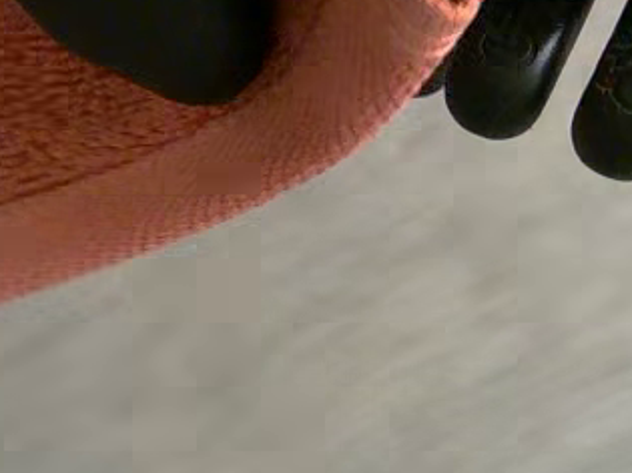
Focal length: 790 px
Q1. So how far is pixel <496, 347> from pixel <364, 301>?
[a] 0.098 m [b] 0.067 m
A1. [a] 0.098 m

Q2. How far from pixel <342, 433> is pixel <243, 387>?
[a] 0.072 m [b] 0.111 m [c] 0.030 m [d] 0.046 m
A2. [a] 0.072 m

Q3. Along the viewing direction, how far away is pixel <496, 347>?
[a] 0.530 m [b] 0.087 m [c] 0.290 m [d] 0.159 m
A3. [a] 0.530 m

